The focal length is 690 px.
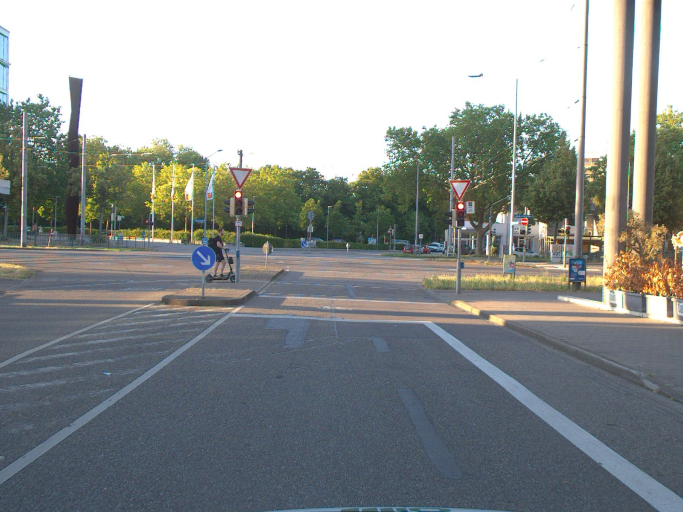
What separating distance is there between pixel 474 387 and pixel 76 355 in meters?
5.35

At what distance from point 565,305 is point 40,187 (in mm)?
67640

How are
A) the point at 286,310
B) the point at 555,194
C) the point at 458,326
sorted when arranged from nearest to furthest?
the point at 458,326 < the point at 286,310 < the point at 555,194

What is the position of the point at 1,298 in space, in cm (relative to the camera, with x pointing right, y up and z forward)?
(-953, -112, 1960)

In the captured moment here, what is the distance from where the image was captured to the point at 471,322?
49.6ft

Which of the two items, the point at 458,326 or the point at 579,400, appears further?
the point at 458,326

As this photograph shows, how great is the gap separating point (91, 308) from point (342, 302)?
6.75 metres

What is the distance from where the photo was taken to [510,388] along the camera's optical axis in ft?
25.3

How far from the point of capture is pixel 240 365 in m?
8.91

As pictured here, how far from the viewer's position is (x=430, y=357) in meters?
10.0

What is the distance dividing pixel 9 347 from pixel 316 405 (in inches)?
222

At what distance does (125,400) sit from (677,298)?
11.8m

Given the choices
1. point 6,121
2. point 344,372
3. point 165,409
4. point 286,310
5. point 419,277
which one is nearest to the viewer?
point 165,409

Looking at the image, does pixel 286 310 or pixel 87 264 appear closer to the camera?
pixel 286 310

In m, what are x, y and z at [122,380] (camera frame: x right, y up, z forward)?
(-2.51, -1.36, 7.96)

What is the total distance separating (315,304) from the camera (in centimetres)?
1861

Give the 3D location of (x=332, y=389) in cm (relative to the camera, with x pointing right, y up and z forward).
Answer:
(-10, -143, 774)

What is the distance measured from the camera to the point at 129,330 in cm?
1233

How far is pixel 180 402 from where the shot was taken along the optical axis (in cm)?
690

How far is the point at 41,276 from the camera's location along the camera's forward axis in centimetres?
2742

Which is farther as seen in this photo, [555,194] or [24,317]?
[555,194]

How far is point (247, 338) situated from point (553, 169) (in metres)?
61.9

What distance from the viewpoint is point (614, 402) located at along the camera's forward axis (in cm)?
705
